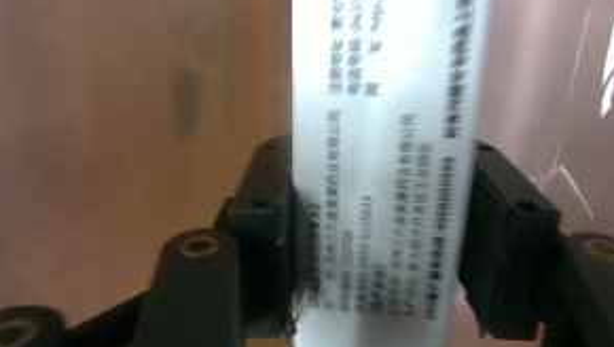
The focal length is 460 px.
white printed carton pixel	[388, 111]
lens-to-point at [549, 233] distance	7 cm
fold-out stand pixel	fold-out stand not visible
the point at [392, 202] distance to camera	7 cm
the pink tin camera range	can't see any pink tin
